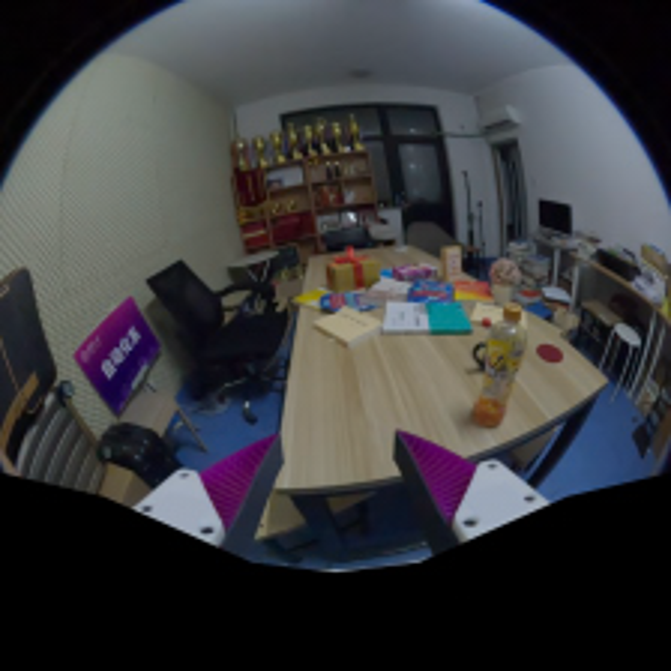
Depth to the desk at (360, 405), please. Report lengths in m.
0.51

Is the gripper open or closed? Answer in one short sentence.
The gripper is open.

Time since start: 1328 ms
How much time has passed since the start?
1328 ms

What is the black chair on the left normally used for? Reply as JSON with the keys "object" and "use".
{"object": "office chair", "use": "sitting at a desk or table"}

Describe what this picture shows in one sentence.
A gripper with purple ridged fingers faces a wooden table holding books, a gift box and a drink bottle, in a room with a black office chair and a shelf of trophies.

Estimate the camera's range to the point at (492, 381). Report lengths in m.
0.36

